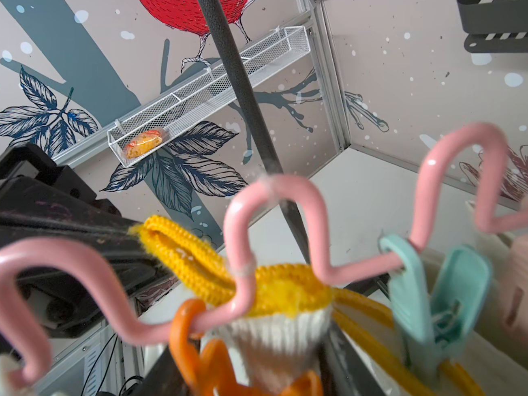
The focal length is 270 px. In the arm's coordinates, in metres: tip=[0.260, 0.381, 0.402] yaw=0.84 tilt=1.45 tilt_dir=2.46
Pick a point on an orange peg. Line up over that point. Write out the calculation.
Orange peg: pixel (219, 375)
Spot straight below the gripper: (257, 329)
Offset right in the picture ≈ -0.007 m
Offset up in the picture ≈ -0.018 m
Picture right, in the arm's axes = (cos(yaw), sin(yaw)) = (cos(0.84), sin(0.84)) = (0.667, 0.745)
Picture up, in the arm's axes = (-sin(yaw), cos(yaw)) = (-0.745, 0.667)
Move = offset right × picture right + offset up × picture up = -0.007 × (0.667, 0.745) + (-0.018) × (-0.745, 0.667) = (0.009, -0.017) m
New position = tip + move = (0.260, 0.381) + (0.009, -0.017) = (0.269, 0.364) m
Distance to move = √(0.009² + (-0.017)²) = 0.019 m
Lined up already (within 0.02 m)? 0.019 < 0.02, so yes
